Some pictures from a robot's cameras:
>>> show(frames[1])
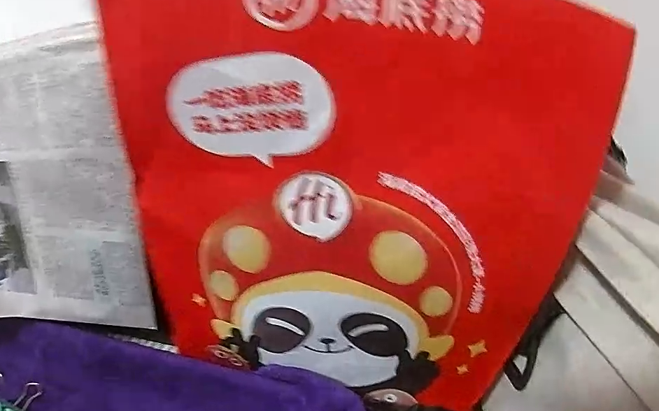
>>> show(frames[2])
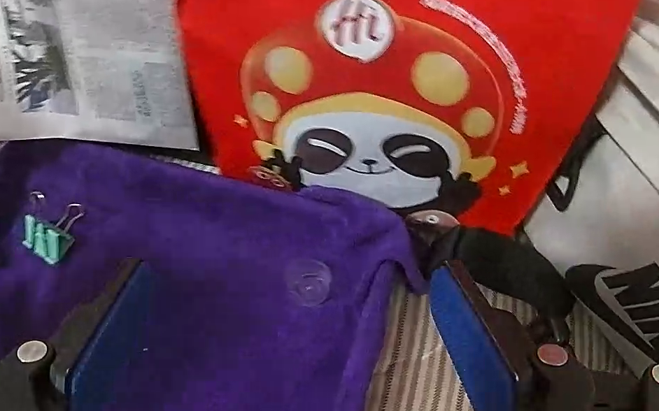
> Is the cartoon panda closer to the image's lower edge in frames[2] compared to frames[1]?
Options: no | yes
no
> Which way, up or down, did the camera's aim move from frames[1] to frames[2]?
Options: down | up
down
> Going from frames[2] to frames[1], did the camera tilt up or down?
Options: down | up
up
